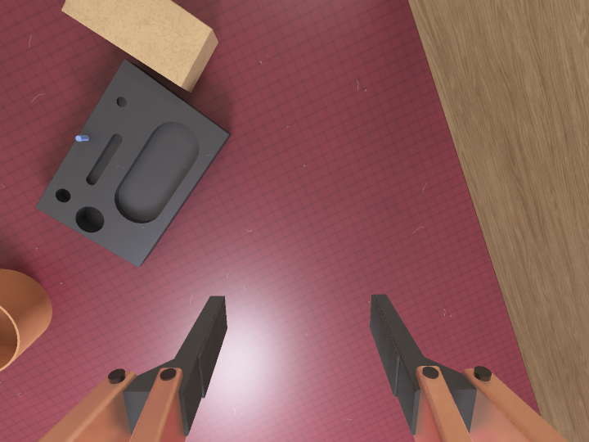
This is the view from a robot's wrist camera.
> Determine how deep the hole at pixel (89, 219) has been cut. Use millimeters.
23 mm
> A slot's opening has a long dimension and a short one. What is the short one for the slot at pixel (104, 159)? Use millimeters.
11 mm
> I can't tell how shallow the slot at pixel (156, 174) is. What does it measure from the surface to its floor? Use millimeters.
11 mm
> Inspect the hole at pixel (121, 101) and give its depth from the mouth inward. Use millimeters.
5 mm
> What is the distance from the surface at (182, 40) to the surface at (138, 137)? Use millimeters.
106 mm
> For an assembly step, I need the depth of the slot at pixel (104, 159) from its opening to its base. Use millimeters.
8 mm
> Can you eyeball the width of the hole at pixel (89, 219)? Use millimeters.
29 mm
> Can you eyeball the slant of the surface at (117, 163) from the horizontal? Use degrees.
0°
